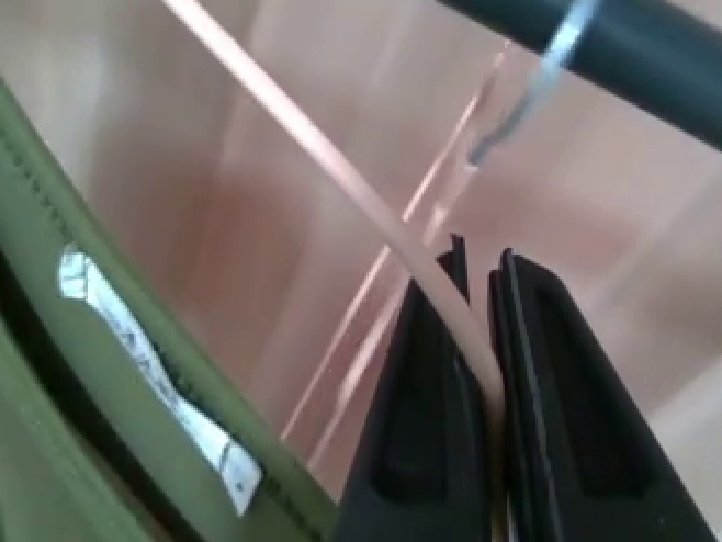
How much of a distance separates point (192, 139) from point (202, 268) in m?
0.16

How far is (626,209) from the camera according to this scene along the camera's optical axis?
0.54m

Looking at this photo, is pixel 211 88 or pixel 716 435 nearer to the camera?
pixel 211 88

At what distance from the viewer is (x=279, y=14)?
1.595 feet

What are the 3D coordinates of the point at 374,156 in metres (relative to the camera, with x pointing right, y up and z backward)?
(0.011, 0.088, -0.558)

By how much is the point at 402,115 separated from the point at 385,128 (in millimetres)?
18

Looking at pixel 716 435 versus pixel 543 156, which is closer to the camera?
pixel 543 156

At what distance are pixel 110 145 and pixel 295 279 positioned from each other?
192mm

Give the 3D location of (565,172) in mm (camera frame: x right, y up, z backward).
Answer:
(156, 75, -536)

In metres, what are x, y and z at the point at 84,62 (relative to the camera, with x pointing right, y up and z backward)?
(-0.199, 0.151, -0.542)

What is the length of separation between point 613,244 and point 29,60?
1.543 feet

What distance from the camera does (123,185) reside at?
630 mm

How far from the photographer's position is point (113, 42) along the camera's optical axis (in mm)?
523

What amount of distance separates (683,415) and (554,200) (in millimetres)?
305

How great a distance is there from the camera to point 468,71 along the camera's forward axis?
19.13 inches

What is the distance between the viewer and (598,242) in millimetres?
575

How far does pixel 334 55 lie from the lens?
50.2cm

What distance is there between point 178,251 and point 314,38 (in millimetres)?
269

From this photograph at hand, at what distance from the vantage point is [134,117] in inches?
22.48

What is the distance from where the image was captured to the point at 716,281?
0.57 meters
